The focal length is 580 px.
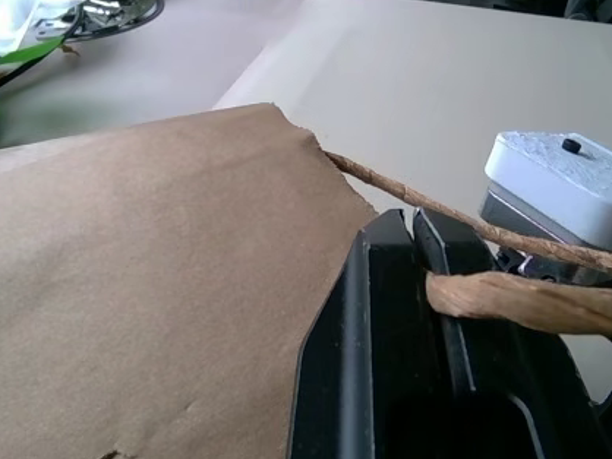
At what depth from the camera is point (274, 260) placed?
13.4 centimetres

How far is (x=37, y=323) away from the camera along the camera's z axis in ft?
0.414

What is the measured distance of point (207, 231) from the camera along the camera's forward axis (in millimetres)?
141

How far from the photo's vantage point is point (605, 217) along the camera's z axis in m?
0.132

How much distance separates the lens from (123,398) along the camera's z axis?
0.112 m

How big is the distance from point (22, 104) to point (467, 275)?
45.7 cm

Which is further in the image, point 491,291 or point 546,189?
point 546,189

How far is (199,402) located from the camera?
0.109 metres

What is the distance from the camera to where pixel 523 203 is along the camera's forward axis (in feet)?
0.493

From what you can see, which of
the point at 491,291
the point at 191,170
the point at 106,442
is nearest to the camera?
the point at 491,291

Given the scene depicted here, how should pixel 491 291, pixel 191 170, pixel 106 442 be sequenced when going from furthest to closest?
pixel 191 170 → pixel 106 442 → pixel 491 291

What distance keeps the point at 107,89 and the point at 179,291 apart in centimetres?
38.5

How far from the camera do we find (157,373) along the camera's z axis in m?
0.115

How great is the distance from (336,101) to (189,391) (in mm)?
357

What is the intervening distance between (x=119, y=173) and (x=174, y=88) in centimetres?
33.0

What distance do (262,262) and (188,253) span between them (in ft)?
0.057

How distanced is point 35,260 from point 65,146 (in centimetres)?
4.7

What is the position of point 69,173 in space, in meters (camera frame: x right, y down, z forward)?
(-0.063, -0.015, 0.162)

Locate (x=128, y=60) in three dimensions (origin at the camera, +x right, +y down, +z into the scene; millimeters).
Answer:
(-152, -147, 512)

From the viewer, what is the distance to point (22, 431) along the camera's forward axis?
0.109 meters

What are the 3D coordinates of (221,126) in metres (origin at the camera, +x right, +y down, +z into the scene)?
(-0.024, -0.030, 0.173)

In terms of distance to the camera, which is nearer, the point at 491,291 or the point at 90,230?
the point at 491,291
